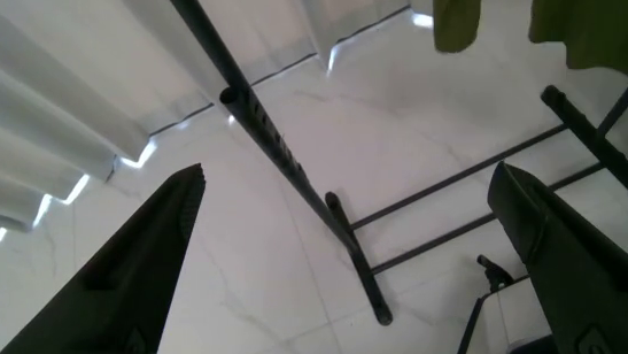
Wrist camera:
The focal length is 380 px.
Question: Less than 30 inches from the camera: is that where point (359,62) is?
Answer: no

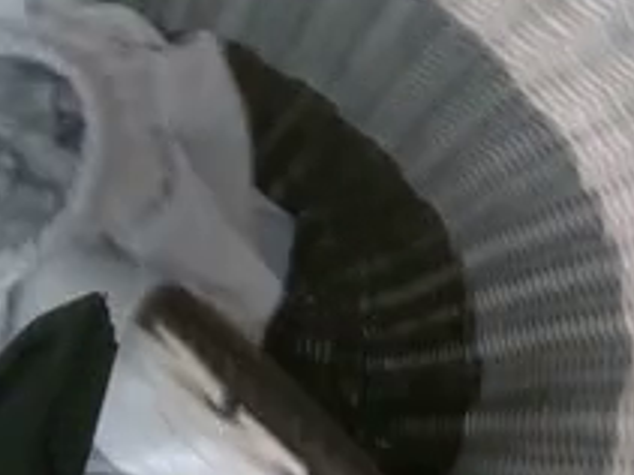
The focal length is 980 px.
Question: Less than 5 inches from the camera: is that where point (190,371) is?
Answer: no

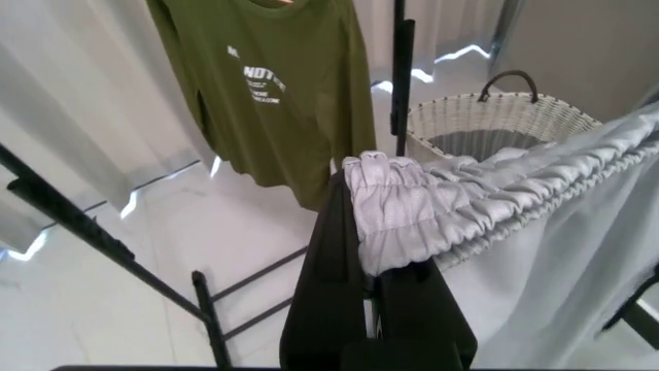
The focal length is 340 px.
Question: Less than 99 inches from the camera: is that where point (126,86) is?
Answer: yes

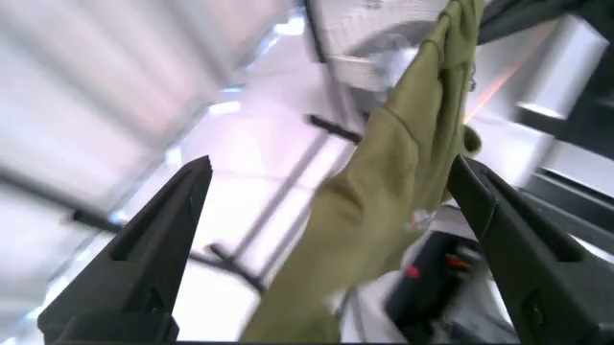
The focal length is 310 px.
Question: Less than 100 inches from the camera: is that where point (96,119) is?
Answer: yes

